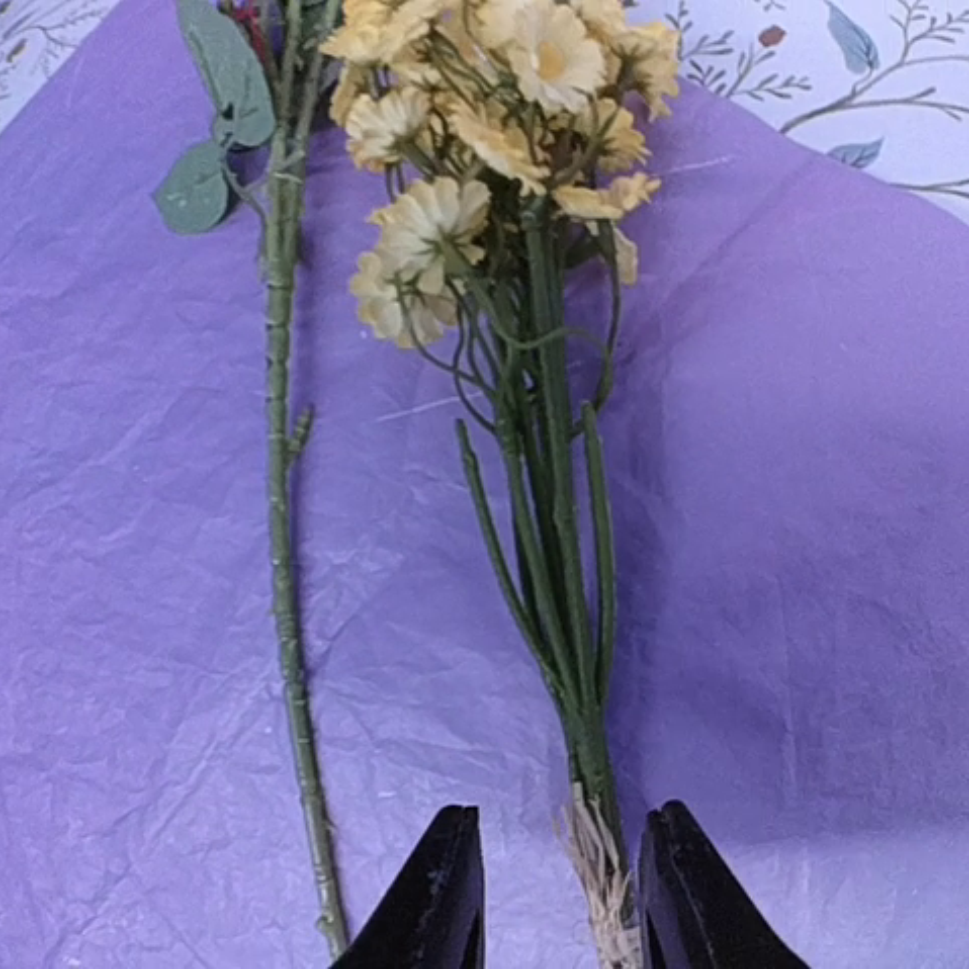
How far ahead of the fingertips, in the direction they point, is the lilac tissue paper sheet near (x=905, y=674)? 37 millimeters
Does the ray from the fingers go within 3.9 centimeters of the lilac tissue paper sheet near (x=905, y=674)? no
